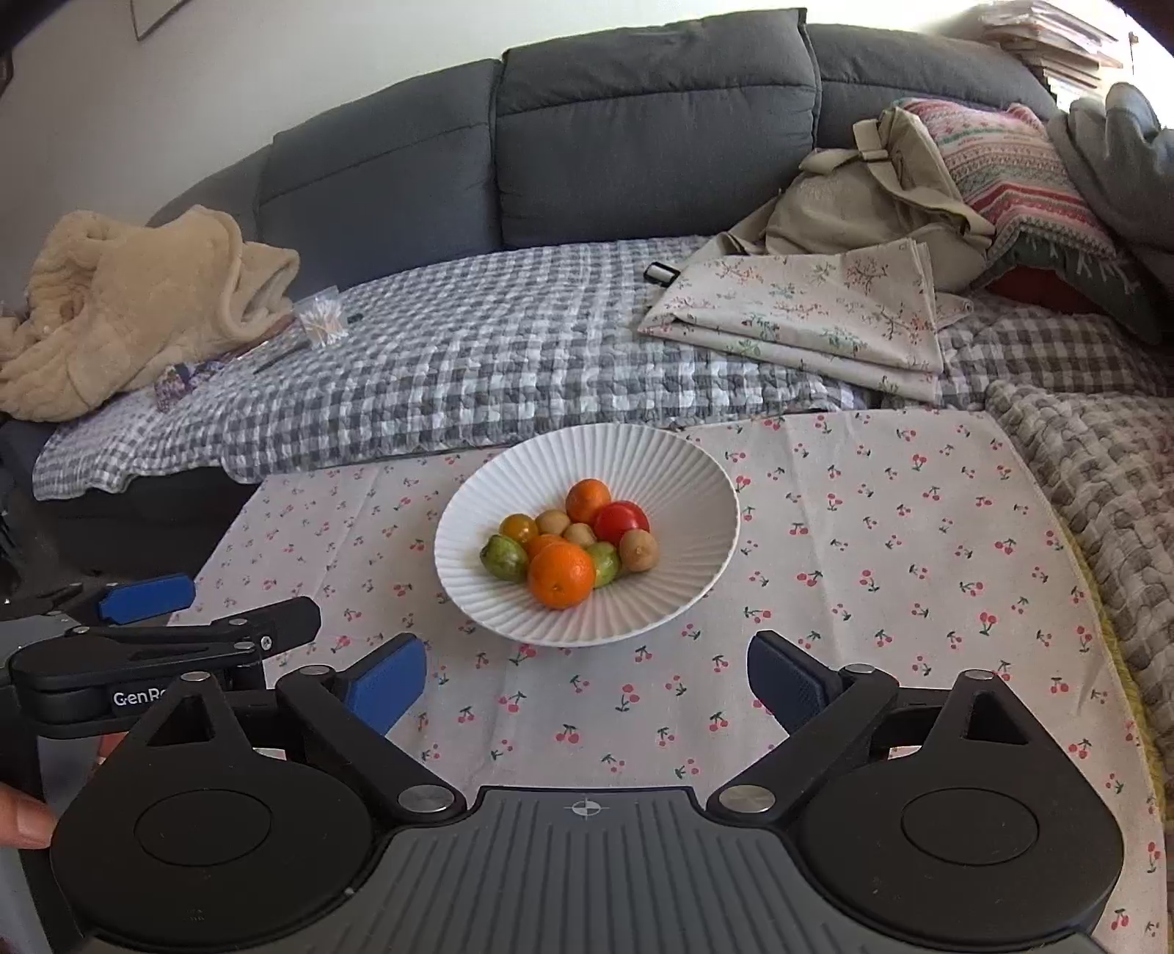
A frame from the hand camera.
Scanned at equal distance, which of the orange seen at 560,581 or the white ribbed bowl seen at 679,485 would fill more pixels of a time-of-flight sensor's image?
The white ribbed bowl

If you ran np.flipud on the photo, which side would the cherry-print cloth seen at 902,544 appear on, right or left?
Right

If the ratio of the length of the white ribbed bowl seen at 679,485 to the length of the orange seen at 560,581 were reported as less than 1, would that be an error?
Yes

